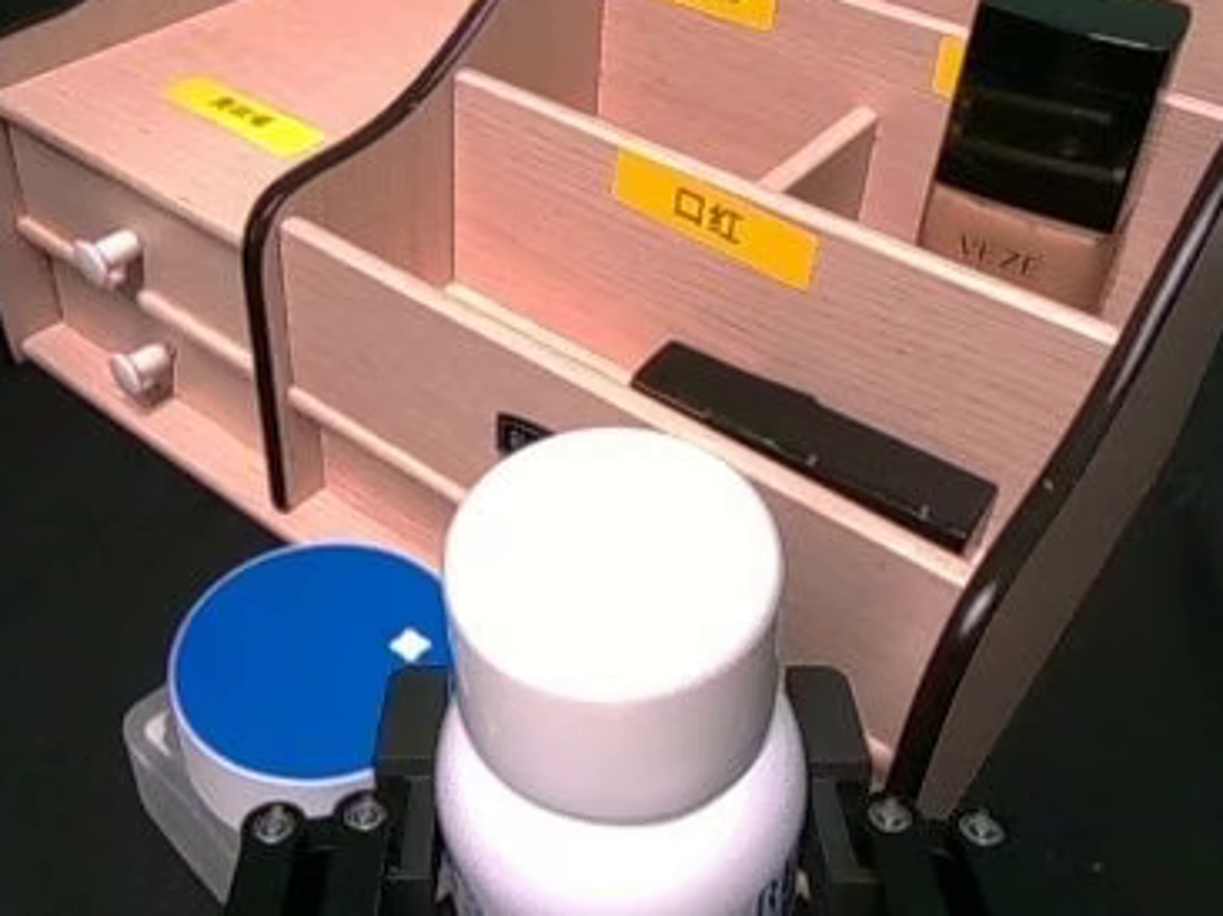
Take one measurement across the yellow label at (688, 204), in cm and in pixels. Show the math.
Actual size ≈ 4.9 cm
Endpoints: (617, 169), (814, 267)
Apparent size = √((814 − 617)² + (267 − 169)²) = 220 px
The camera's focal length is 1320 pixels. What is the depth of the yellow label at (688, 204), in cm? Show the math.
Depth = focal length × actual size / apparent size = 1320 × 4.9 / 220 = 29.4 cm
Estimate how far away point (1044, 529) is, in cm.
20.5
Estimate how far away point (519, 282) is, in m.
0.326
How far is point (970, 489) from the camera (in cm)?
25.8
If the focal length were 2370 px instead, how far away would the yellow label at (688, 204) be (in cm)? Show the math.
Depth = focal length × actual size / apparent size = 2370 × 4.9 / 220 = 52.8 cm
